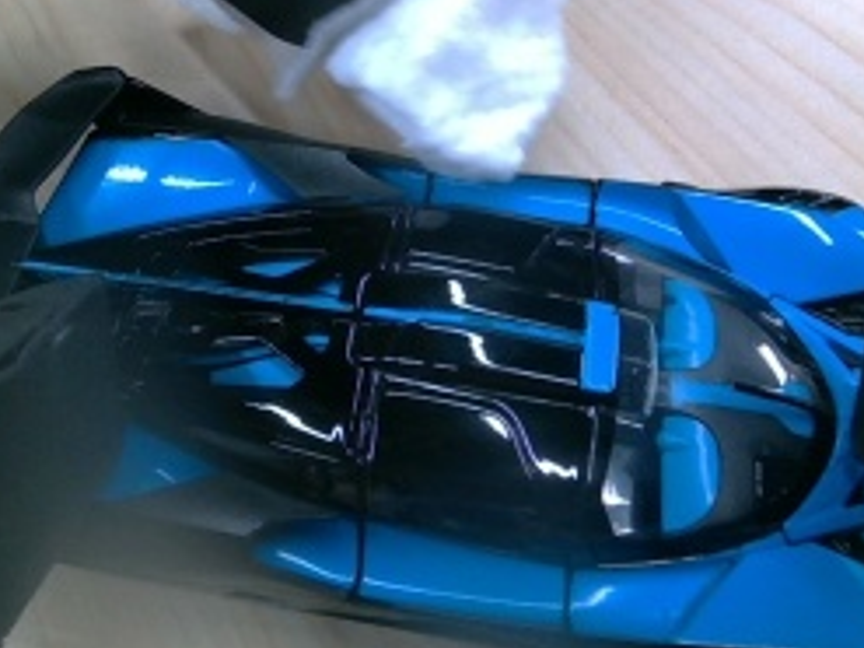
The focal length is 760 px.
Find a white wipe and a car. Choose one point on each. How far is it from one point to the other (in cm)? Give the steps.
White wipe: pixel (445, 47), depth ≈ 10.4 cm
Car: pixel (484, 390), depth ≈ 8.8 cm
Difference in the image plane ≈ 4.4 cm
Depth difference = 10.4 − 8.8 = 1.6 cm
Straight-line distance = √(difference in the image plane² + depth difference²) = √(4.4² + 1.6²) = 4.7 cm
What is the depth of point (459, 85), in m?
0.107
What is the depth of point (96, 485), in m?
0.079
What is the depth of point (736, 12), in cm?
16.3
